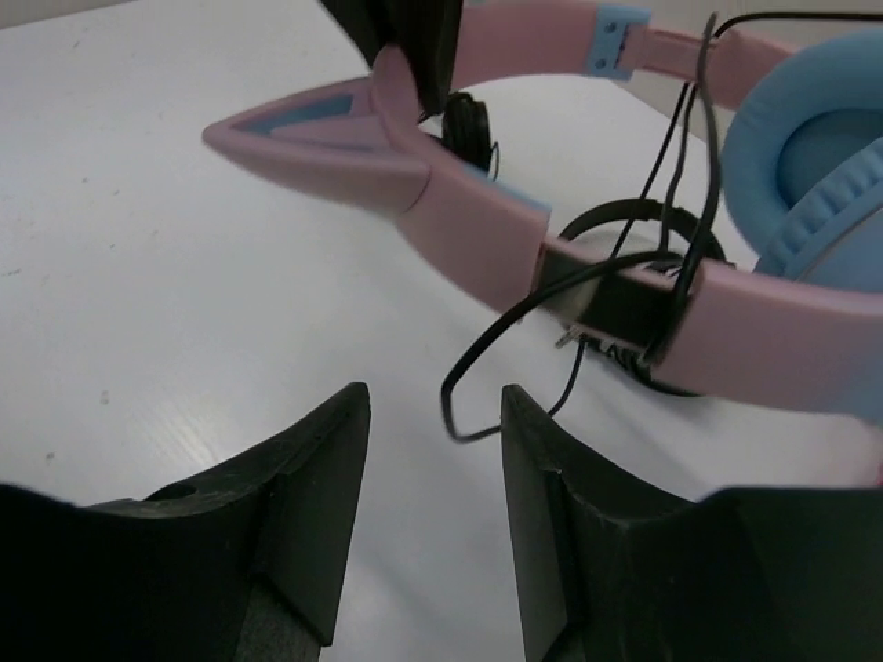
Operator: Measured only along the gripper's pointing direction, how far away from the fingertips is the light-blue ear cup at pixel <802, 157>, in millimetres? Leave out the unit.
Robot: 73
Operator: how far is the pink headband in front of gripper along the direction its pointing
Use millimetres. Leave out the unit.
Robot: 34
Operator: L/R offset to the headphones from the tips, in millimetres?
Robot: right by 67
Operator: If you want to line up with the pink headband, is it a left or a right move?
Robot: left
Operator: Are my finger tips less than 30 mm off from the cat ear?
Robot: No
